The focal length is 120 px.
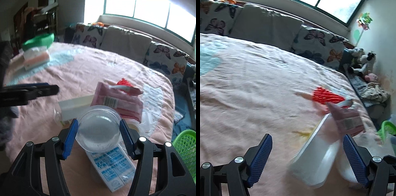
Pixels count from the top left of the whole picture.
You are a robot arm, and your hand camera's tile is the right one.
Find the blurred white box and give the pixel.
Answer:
(317, 157)

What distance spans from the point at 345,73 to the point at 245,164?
1.45 m

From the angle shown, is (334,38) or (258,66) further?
(334,38)

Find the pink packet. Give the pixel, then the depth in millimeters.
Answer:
(349, 119), 220 millimeters

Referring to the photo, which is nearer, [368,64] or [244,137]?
[244,137]

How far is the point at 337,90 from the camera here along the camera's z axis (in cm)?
44.0

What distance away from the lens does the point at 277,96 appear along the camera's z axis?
0.912ft

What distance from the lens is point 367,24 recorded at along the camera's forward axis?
113.7cm

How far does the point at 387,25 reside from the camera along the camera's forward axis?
1039mm

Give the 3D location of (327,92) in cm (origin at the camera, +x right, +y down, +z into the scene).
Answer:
(7.9, -1.5, 31.9)

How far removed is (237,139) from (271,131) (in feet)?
0.20

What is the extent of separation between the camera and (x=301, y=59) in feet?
1.67

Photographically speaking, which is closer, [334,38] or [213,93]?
[213,93]

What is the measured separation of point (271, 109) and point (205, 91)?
0.15 m

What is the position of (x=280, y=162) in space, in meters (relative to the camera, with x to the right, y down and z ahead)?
(-0.028, 0.098, 0.168)

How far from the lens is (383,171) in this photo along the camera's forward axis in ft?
0.17

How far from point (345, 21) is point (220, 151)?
2.38 metres

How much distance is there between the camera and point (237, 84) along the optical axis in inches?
9.92

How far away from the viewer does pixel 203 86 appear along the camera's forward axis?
0.679 feet
